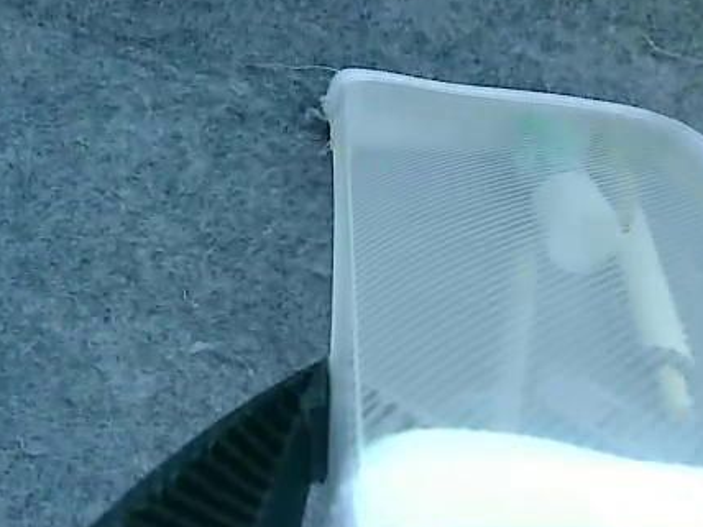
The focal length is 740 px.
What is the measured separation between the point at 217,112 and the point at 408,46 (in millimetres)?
75

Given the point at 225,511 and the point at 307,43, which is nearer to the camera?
the point at 225,511

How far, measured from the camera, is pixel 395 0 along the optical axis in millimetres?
275

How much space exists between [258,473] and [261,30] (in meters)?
0.207

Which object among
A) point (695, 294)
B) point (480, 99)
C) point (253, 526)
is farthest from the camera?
point (480, 99)

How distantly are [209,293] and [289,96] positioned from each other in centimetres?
8.0

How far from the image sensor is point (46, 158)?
27.9 centimetres

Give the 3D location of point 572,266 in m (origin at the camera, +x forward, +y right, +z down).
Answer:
(0.241, 0.072, 0.001)

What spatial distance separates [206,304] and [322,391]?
0.158 m

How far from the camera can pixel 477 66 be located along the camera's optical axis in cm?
27.6

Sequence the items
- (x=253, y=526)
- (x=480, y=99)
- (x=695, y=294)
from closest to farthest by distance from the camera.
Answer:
(x=253, y=526) < (x=695, y=294) < (x=480, y=99)

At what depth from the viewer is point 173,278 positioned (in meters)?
0.280

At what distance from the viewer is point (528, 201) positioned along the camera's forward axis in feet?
0.846

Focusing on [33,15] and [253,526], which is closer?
[253,526]

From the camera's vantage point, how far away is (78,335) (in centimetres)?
28.1

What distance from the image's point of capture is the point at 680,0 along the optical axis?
0.902 feet

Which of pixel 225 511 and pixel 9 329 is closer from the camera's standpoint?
pixel 225 511

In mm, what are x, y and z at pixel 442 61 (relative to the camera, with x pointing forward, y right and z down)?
(276, 34, -74)

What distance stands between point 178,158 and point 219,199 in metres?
0.021

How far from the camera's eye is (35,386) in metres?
0.282

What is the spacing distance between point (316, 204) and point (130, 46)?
0.089m

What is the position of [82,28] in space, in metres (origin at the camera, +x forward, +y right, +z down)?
(0.276, -0.099, -0.086)

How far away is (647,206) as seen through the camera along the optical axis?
10.01 inches
